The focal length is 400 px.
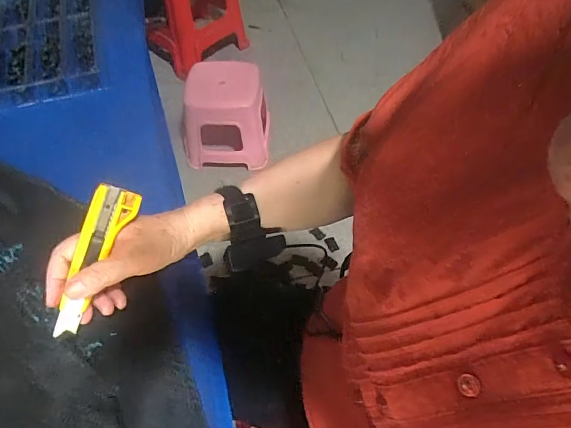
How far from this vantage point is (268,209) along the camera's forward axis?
17.53 inches

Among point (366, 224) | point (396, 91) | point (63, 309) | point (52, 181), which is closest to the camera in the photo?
point (366, 224)

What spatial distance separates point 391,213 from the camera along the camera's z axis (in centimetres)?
27.2

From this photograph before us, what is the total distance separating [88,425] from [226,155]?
1.136 metres

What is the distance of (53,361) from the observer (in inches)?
14.66

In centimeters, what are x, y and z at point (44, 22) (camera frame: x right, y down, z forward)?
(-40.5, -32.2, 66.3)

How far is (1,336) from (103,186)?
198 mm

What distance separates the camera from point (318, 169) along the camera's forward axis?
442mm

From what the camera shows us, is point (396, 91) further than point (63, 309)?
No

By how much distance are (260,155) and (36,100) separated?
90.9 centimetres

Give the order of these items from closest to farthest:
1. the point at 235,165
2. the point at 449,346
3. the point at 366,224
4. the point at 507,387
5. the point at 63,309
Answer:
the point at 507,387 → the point at 449,346 → the point at 366,224 → the point at 63,309 → the point at 235,165

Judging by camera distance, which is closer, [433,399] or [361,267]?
[433,399]

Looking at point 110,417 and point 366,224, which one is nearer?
point 366,224

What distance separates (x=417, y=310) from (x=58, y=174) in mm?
638

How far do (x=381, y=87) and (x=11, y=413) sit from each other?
1886 millimetres

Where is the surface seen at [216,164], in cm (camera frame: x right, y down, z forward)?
(-25.0, -18.0, 144.2)

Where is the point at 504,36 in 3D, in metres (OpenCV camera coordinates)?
(0.126, -0.102, 0.235)

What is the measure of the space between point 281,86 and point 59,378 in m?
1.400

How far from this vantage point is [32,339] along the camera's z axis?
1.277ft

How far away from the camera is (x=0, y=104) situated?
0.578 m

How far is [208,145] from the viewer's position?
1.393m

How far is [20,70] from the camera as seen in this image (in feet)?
2.015

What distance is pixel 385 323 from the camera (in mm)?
265
